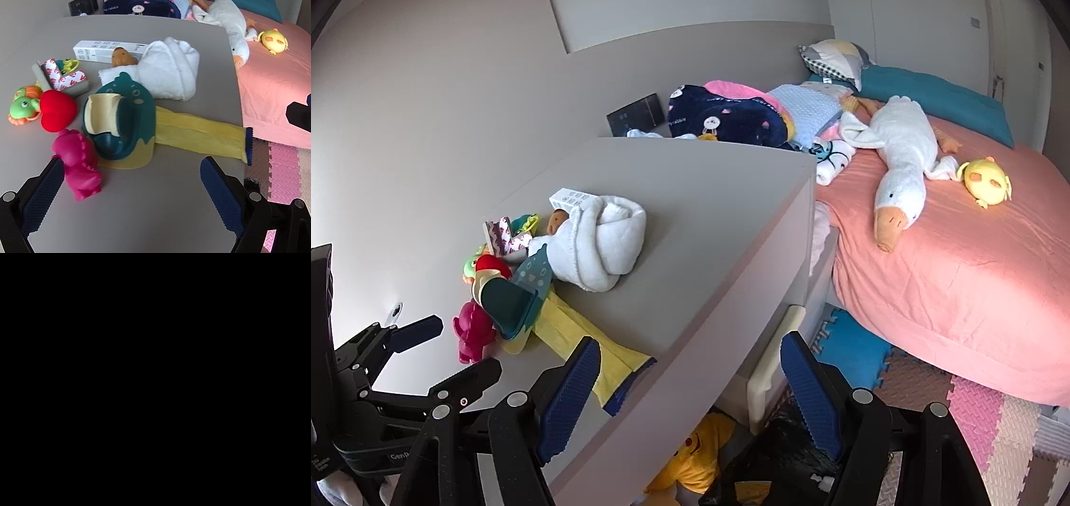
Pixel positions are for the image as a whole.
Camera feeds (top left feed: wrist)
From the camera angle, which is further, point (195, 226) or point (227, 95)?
point (227, 95)

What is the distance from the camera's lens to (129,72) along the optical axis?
19.4 centimetres

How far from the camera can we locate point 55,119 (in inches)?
6.64

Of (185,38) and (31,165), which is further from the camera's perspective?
(185,38)

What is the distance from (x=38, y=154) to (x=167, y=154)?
0.142 metres

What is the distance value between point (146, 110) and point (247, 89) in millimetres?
784

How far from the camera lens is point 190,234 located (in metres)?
0.131

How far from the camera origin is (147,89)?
18.9cm

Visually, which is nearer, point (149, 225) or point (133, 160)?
point (149, 225)

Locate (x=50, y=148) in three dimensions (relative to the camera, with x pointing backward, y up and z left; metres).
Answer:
(-0.173, -0.026, 0.116)

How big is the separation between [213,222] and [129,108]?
5.14 inches

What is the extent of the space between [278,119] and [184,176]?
0.978 metres

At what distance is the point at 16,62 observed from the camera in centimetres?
28.3

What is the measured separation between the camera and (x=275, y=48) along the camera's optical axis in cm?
85.7

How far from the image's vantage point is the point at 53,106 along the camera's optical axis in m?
0.167

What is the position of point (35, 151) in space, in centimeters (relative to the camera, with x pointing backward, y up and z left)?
(-16.8, -3.1, 13.5)

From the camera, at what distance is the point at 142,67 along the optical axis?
0.604ft
